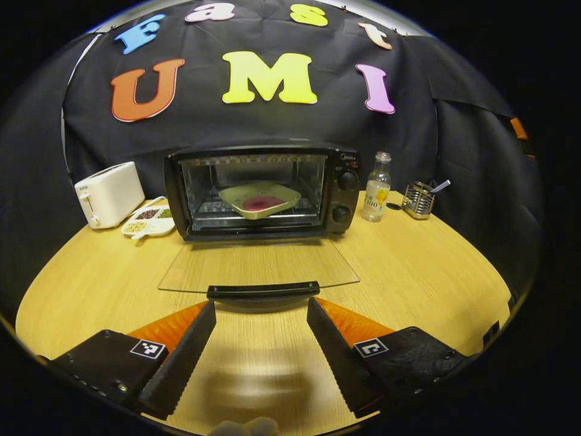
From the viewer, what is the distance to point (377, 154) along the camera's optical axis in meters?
0.400

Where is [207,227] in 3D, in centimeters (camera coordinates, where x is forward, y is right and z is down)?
(33.6, -15.3, 2.0)

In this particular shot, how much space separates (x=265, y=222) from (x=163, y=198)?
396mm

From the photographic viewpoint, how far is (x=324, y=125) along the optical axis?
0.625 metres

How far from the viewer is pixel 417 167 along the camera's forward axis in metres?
0.789

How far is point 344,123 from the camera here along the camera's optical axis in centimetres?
63.6

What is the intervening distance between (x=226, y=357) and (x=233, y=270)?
16.1cm

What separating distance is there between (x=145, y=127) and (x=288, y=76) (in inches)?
21.57

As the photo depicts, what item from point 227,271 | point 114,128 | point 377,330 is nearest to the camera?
point 377,330

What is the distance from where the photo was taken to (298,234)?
0.360m

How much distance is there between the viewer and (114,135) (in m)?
0.406

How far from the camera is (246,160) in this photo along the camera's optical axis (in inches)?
11.16

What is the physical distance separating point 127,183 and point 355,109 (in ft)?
2.759

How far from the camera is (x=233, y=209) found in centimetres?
36.3

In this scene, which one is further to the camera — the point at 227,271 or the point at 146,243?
the point at 146,243

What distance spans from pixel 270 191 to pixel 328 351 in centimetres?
37.4

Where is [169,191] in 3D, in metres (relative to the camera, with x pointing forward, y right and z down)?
(0.275, -0.200, -0.053)

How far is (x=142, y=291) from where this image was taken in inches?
8.47

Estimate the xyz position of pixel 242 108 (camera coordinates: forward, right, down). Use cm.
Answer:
(53.8, -14.6, -41.8)

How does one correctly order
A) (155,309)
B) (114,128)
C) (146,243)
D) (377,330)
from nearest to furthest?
(377,330) < (155,309) < (146,243) < (114,128)

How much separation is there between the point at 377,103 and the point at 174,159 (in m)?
0.790

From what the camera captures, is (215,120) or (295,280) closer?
(295,280)

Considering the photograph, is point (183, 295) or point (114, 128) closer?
point (183, 295)
